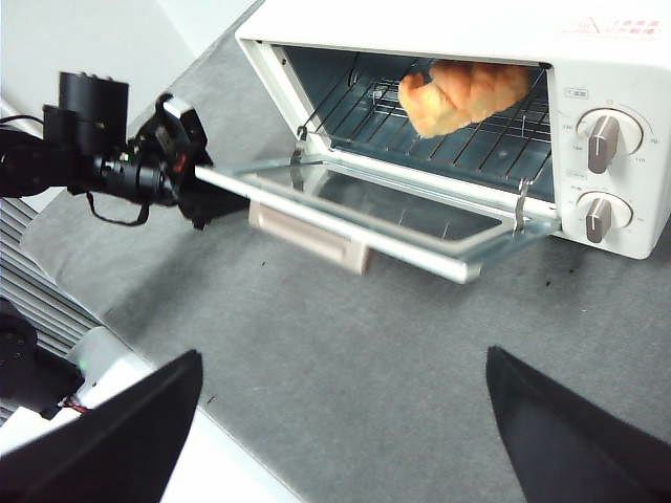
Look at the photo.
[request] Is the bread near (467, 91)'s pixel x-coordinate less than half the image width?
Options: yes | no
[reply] no
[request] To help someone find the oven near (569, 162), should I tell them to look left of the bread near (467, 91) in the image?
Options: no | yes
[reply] no
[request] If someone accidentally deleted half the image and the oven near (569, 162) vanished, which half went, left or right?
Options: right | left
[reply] right
